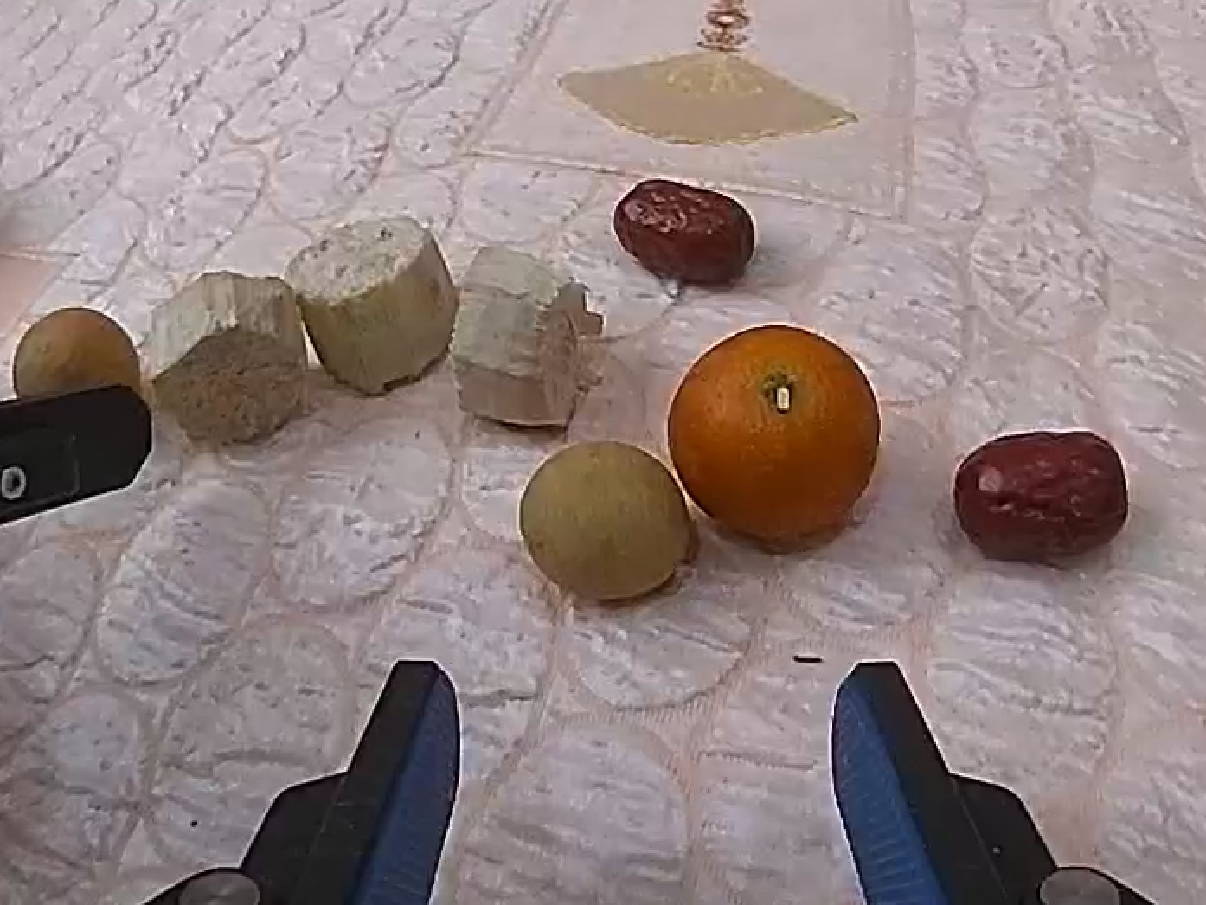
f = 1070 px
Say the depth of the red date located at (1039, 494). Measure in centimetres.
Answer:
15.4 centimetres
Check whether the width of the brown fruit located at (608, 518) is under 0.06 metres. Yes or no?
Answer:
yes
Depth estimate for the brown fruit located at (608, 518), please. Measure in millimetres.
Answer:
157 millimetres
